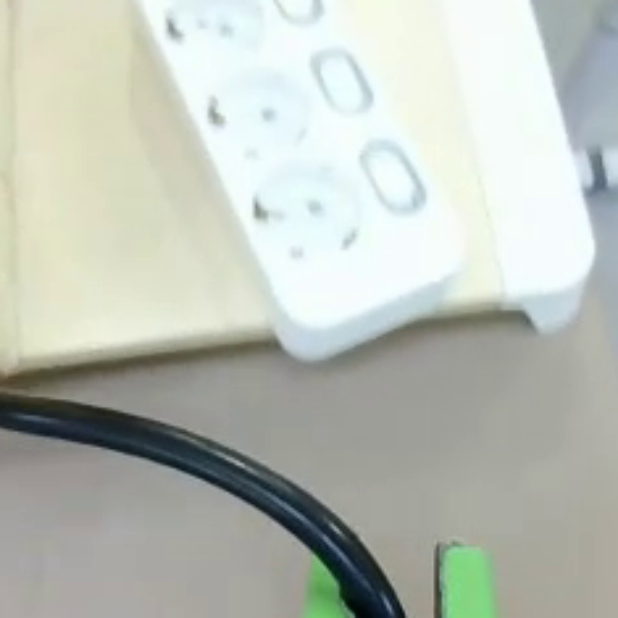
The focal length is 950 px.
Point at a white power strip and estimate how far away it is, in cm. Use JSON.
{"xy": [351, 232], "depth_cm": 32.2}
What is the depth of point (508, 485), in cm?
39.6
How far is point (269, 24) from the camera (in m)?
0.340
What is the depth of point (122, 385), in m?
0.392
